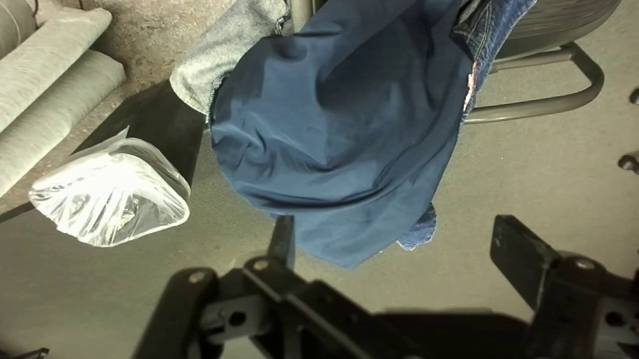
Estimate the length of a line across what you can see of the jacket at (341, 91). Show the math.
Actual size ≈ 23.4 cm
Edge pixels: (248, 51), (456, 142)
Apparent size = √((456 - 248)² + (142 - 51)²) = 227 px
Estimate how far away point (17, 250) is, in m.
1.95
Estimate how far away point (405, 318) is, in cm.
9.5
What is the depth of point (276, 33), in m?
0.41
